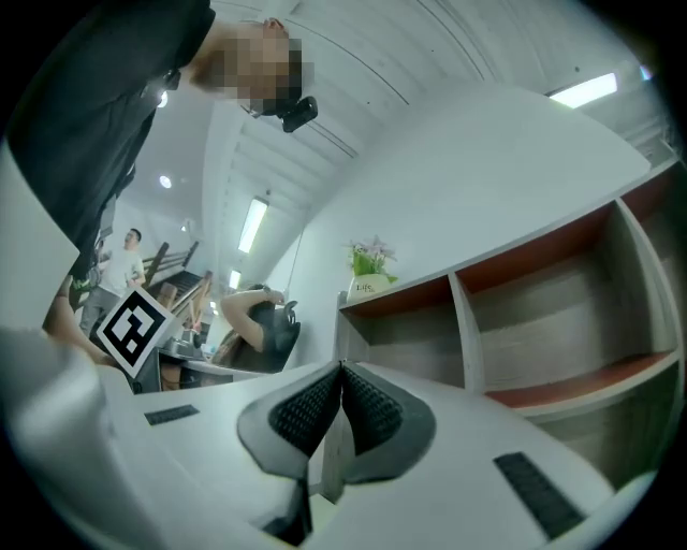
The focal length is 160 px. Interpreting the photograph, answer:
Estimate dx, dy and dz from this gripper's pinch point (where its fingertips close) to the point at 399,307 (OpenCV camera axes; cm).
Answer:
(15.2, 2.5, 30.0)

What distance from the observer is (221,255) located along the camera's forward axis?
300.9 cm

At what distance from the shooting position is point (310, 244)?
4.544ft

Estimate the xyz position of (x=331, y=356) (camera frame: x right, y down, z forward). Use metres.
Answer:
(-0.054, 0.324, 0.632)

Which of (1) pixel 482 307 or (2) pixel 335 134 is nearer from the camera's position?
(1) pixel 482 307

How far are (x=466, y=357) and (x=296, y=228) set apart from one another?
2.338 m

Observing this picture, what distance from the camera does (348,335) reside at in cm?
45.2

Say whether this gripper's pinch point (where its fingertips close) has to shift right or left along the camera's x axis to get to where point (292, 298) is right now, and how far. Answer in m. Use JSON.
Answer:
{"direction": "left", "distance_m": 0.411}

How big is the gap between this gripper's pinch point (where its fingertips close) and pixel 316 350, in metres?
0.705

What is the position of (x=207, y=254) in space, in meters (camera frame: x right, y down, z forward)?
(-2.713, -0.474, 2.649)

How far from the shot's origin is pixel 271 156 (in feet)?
4.829

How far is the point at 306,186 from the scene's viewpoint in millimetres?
1827

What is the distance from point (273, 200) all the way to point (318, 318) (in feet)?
6.242

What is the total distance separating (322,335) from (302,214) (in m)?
1.945

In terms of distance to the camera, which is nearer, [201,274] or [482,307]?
[482,307]

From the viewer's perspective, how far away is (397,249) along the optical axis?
0.548 meters

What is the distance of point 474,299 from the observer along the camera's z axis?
297mm

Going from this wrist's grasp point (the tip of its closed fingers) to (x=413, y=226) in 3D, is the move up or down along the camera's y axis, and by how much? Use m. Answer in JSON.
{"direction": "up", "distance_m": 0.233}

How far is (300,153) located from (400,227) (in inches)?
63.57

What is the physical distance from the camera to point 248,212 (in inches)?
66.45

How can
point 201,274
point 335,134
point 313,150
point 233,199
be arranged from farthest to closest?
point 201,274 > point 233,199 > point 313,150 > point 335,134

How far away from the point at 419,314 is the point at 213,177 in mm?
2360

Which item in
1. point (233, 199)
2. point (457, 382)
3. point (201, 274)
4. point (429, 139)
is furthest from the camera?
point (201, 274)

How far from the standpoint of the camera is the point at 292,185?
5.929 ft

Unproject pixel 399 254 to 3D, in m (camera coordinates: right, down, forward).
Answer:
(0.189, -0.081, 0.533)

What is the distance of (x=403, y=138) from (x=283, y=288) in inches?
63.05

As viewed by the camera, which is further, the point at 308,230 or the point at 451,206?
the point at 308,230
